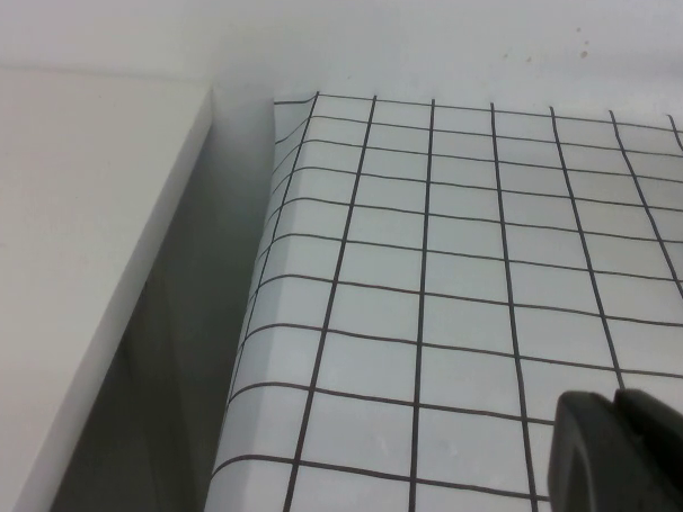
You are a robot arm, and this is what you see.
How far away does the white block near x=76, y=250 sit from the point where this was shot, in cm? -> Depth: 38.6 centimeters.
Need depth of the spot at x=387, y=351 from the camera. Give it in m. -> 0.330 meters, roughly.
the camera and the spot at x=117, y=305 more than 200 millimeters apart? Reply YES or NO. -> YES.
